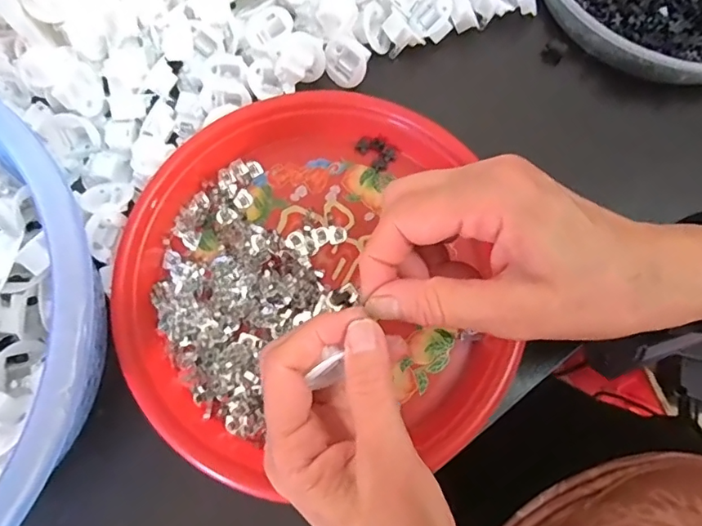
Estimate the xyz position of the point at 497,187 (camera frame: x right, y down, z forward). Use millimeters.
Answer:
(54, -28, 188)

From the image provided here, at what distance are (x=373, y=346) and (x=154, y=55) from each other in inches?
10.46

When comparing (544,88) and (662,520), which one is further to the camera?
(544,88)

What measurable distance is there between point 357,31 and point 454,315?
23.3 cm

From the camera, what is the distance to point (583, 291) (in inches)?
7.34

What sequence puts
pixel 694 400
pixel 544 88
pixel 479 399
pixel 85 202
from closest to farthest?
1. pixel 479 399
2. pixel 85 202
3. pixel 544 88
4. pixel 694 400

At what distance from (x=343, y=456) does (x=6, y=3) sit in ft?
1.084

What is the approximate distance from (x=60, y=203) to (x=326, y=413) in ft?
0.512

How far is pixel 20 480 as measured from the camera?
0.209 meters

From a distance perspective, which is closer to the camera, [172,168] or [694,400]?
[172,168]

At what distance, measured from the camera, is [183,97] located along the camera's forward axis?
1.125 ft

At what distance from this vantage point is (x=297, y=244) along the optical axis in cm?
32.8

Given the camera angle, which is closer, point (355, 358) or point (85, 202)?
point (355, 358)

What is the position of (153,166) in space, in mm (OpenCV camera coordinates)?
(-128, -62, 328)

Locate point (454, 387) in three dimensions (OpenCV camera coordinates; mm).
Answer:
(61, 74, 299)

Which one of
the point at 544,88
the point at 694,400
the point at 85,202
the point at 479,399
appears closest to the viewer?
the point at 479,399

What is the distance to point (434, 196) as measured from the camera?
0.199 meters

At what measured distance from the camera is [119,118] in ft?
1.122

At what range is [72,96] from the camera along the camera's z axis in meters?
0.325

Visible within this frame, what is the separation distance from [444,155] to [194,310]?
0.614ft

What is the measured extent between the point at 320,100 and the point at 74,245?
180 millimetres

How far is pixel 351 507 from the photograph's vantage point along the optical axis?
0.642 feet

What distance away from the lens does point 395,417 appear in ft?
0.654
